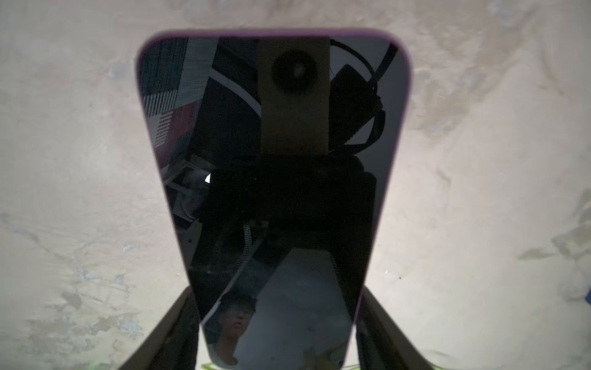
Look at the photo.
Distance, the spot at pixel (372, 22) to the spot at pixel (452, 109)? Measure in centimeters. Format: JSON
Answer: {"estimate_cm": 7.2}
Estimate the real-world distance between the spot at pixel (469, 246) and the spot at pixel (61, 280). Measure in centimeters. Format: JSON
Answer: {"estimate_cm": 34.1}
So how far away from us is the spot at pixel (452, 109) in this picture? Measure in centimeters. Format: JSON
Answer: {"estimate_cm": 12.9}
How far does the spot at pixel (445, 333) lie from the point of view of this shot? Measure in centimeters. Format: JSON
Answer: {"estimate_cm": 22.5}
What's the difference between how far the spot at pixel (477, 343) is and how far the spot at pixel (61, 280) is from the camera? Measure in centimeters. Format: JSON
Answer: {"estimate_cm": 6.9}
